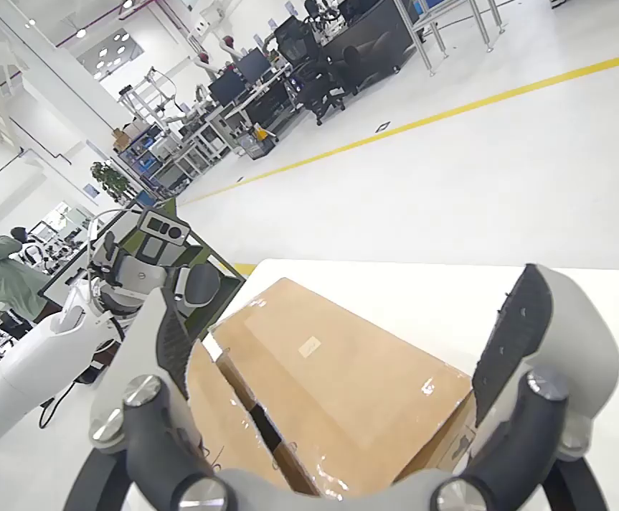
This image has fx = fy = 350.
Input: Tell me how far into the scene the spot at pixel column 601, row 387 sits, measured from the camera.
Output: 6.4 centimetres
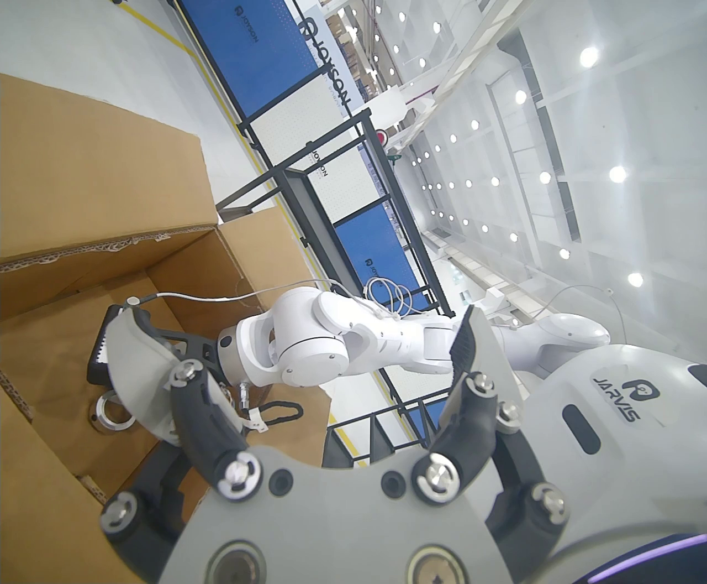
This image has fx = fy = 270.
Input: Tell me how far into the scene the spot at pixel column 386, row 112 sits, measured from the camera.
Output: 438.1 centimetres
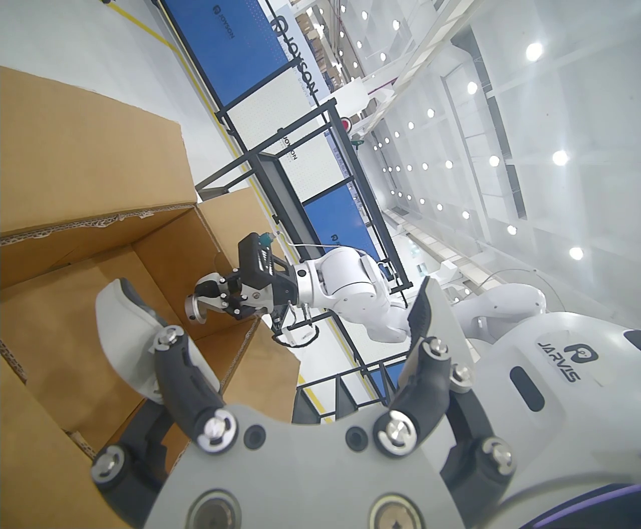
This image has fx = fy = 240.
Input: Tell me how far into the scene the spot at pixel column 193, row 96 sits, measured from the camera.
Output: 238.8 centimetres
